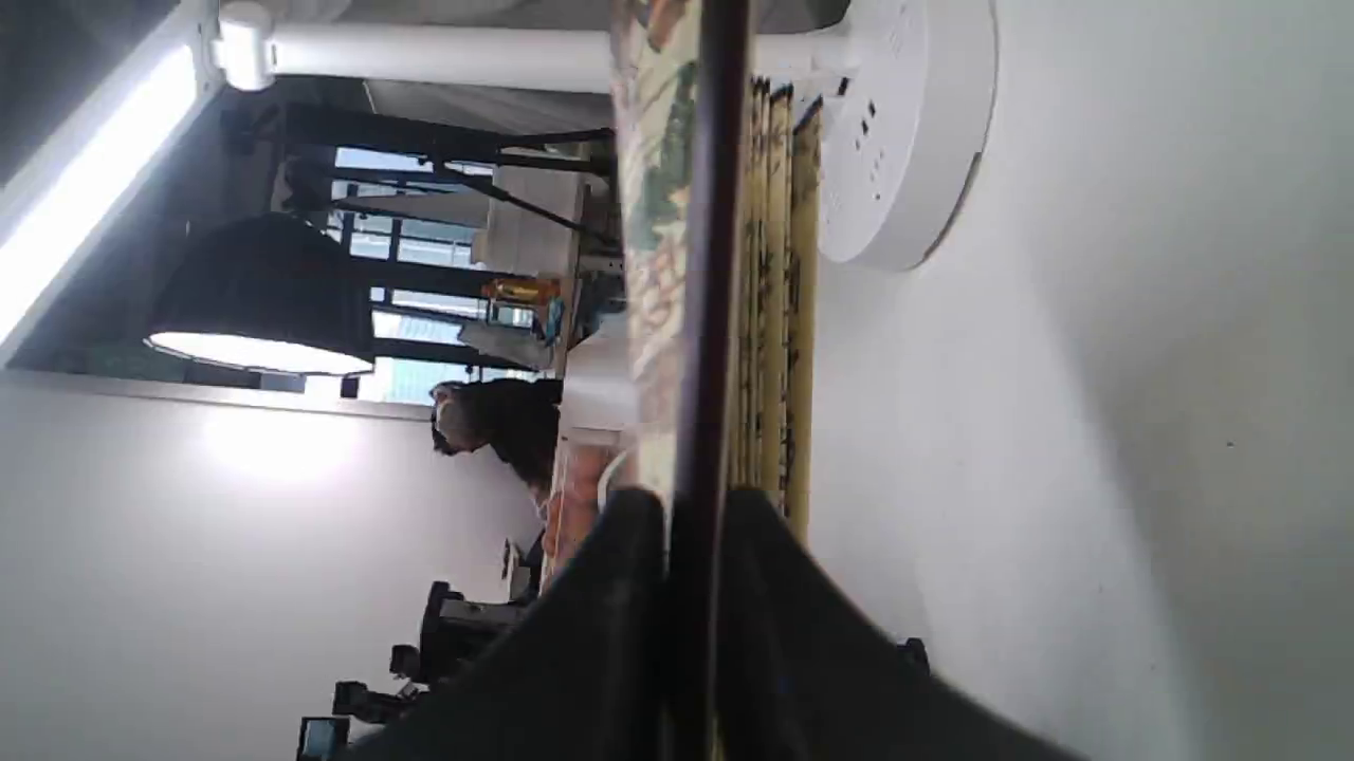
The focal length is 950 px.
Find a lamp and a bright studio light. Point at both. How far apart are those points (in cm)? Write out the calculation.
Lamp: at (266, 297), depth ≈ 340.9 cm
Bright studio light: at (58, 223), depth ≈ 30.5 cm
Gap across the image ≈ 129.7 cm
Depth gap = 340.9 - 30.5 = 310.4 cm
Straight-line distance = √(gap across the image² + depth gap²) = √(129.7² + 310.4²) = 336.4 cm
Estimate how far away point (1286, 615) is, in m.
0.24
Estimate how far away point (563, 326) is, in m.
2.84
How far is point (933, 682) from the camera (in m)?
0.07
